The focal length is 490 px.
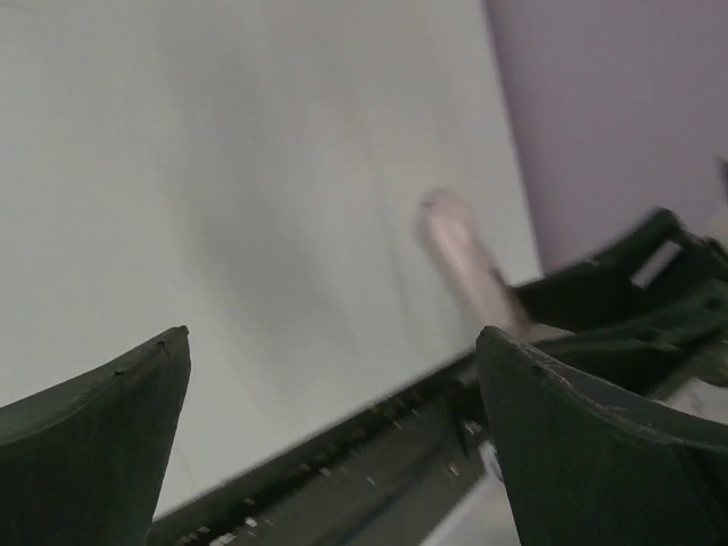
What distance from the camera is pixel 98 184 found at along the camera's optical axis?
286 mm

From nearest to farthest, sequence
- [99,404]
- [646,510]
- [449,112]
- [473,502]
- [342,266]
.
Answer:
[646,510] < [99,404] < [342,266] < [473,502] < [449,112]

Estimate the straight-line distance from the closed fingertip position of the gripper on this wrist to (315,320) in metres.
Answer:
0.266

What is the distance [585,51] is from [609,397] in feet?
2.646

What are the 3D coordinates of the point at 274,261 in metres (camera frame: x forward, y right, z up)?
(0.387, -0.072, 0.009)

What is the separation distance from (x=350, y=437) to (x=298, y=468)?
65 mm

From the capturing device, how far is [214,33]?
14.62 inches

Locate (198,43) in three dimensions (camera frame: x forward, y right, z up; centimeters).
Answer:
(35.8, -12.4, 17.2)

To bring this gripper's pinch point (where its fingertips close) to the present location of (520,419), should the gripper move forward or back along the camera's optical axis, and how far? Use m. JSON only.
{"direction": "back", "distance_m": 0.037}

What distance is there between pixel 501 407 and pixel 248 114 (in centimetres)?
33.3

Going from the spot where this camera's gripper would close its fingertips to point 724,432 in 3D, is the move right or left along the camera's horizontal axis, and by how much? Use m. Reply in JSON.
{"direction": "right", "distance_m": 0.060}

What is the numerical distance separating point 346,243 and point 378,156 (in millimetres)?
117

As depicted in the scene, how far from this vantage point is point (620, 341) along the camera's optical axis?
0.902 feet

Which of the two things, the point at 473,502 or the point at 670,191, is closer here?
the point at 473,502

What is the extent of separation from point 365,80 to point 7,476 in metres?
0.515

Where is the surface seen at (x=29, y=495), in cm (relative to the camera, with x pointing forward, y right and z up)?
(6.8, -4.9, -3.3)

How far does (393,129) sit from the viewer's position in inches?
21.57

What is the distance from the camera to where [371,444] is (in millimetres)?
440

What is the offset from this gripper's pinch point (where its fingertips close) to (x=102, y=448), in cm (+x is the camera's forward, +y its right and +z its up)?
(-5.8, -4.0, -1.5)

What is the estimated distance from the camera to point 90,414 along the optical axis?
85 mm

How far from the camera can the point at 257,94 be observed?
39.7 centimetres

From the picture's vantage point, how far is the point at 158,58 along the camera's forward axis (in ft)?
1.083

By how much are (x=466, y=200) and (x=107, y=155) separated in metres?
0.470

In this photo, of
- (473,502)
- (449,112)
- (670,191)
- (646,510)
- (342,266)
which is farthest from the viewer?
(670,191)

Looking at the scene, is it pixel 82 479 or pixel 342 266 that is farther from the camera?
pixel 342 266

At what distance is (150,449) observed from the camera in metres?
0.113

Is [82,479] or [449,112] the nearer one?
[82,479]
